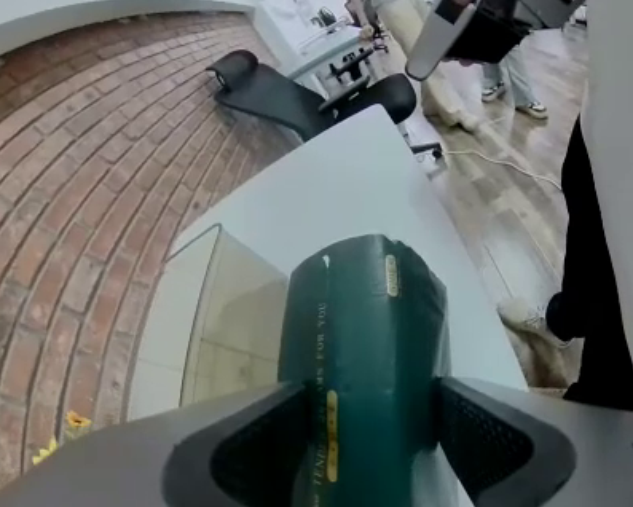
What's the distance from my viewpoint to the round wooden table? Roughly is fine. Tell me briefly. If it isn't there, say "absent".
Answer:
absent
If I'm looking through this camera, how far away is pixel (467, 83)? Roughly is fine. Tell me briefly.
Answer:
It's about 152 cm away.
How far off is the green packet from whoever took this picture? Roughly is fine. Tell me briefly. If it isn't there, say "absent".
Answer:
Its depth is about 9 cm.
